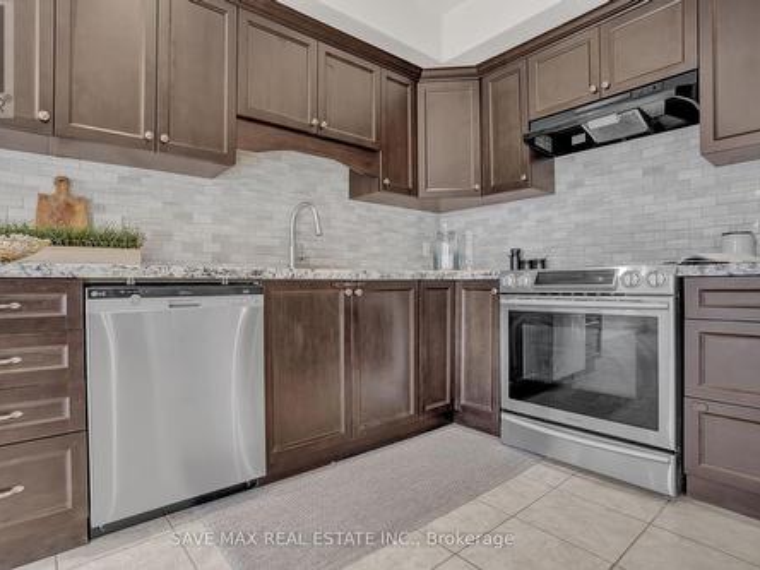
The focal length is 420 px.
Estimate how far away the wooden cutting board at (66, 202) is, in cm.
187.0
